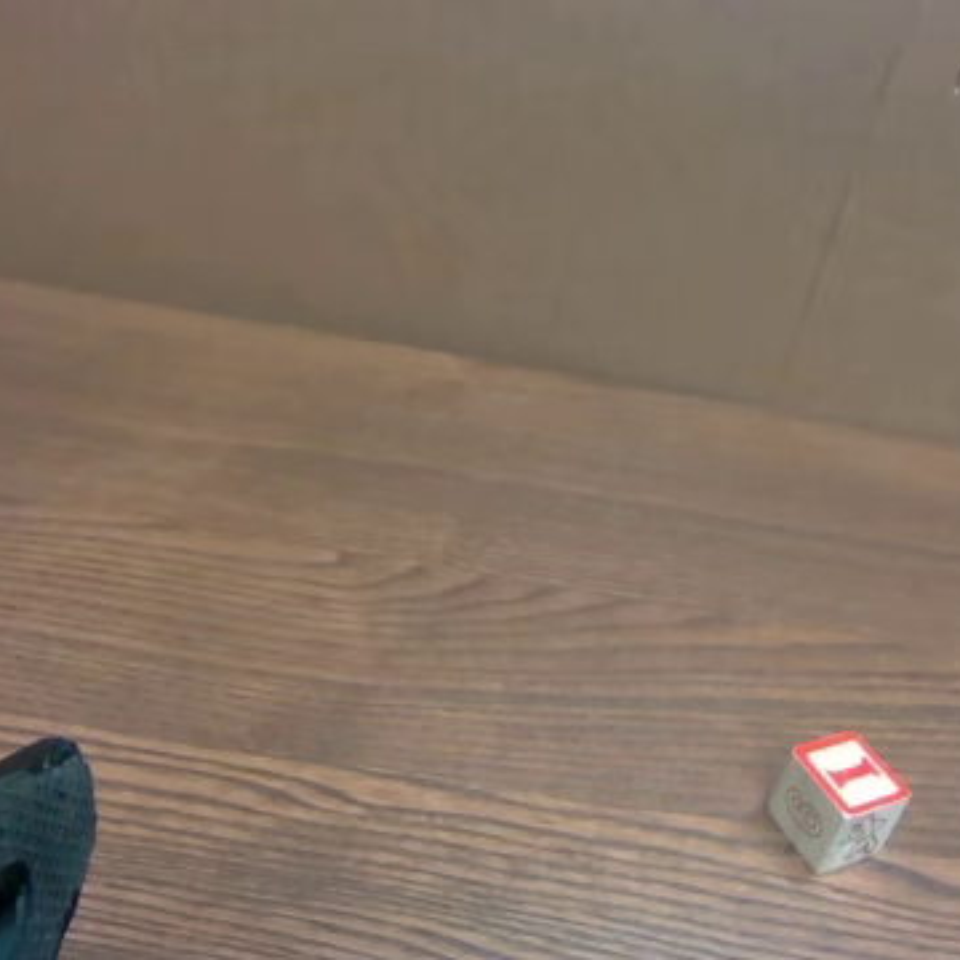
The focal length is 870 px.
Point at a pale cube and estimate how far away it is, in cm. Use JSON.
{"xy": [838, 798], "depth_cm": 27.9}
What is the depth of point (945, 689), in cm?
38.5
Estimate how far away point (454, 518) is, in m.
0.439
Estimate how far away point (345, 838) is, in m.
0.272
